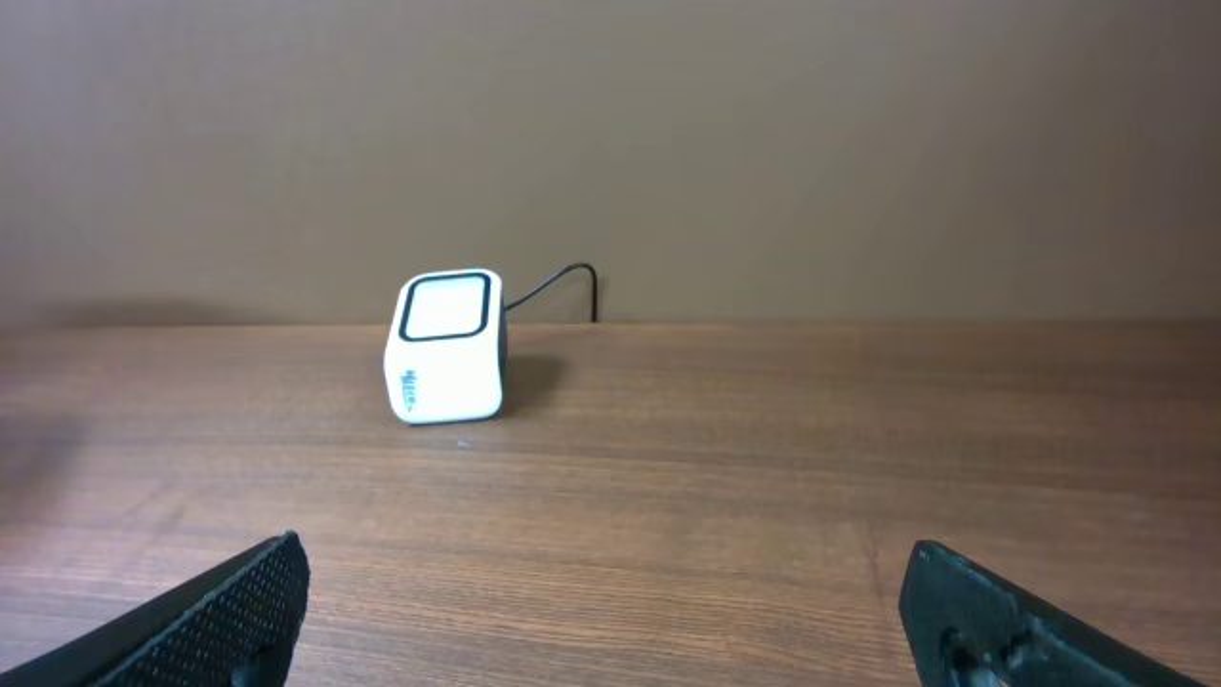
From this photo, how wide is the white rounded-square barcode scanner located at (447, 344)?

9.2 centimetres

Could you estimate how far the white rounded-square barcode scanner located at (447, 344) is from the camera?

48.3 centimetres

